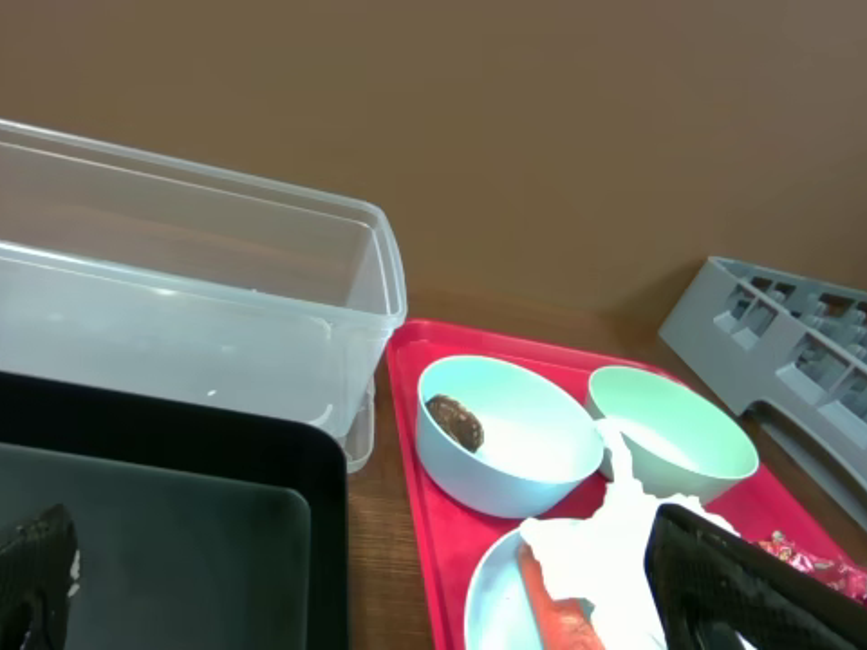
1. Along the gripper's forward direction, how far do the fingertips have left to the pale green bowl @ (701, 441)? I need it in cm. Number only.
28.9
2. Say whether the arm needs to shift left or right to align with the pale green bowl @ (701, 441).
right
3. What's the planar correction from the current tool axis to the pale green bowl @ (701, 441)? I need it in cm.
25.4 right, then 20.1 down
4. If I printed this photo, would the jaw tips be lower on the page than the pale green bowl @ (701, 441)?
yes
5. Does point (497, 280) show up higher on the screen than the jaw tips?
yes
